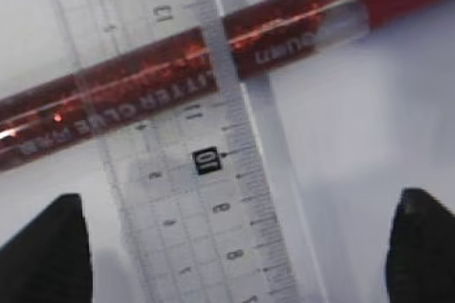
The gripper is over the red glitter glue seen at (280, 29) and must go to the ruler seen at (203, 163). Which way across the image should it move, left or right?
(A) left
(B) right
A

Would pushing the ruler seen at (203, 163) away from the red glitter glue seen at (280, 29) send it rightward in this image?
(A) no
(B) yes
A

